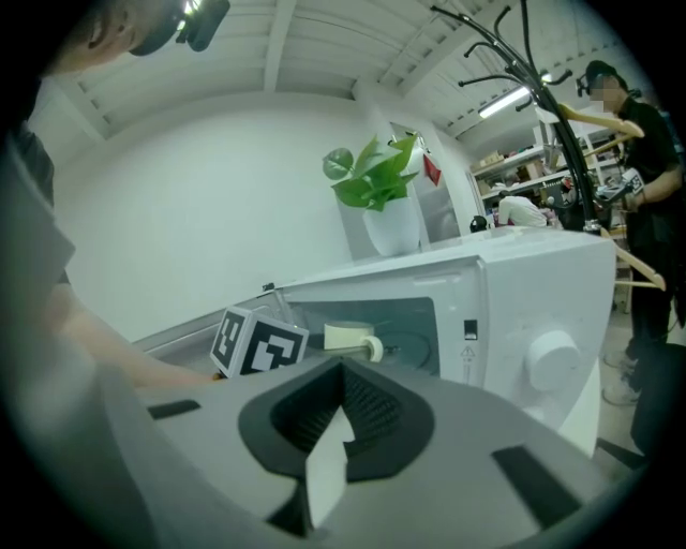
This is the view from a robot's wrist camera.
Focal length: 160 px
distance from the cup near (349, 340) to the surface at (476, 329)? 0.17 m
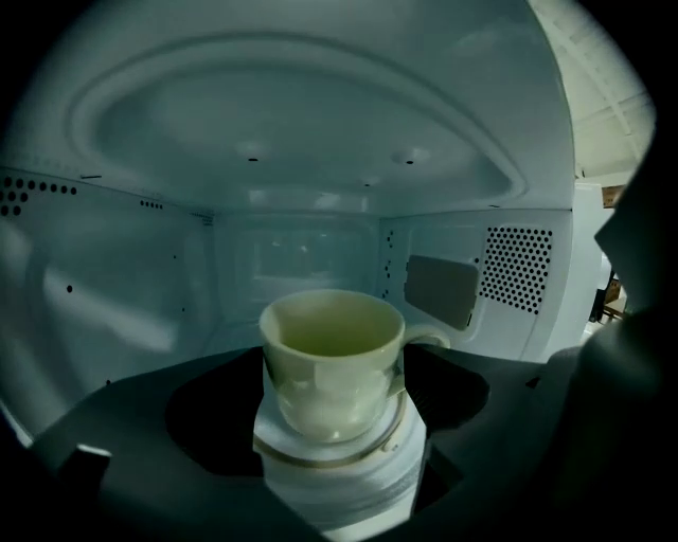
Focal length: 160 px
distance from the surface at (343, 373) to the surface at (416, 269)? 0.17 m
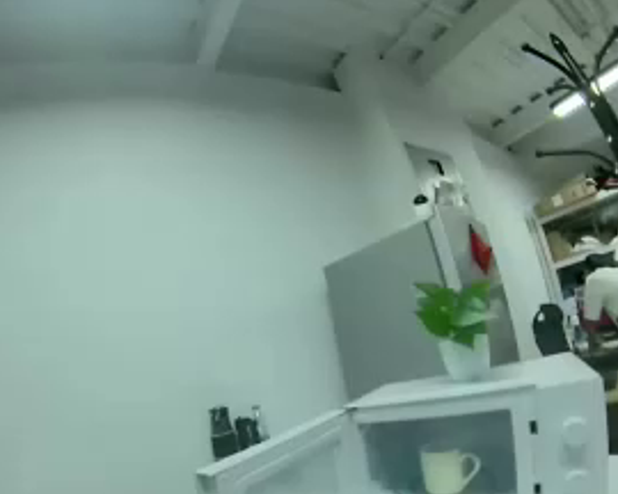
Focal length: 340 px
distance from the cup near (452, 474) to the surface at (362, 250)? 0.90 m
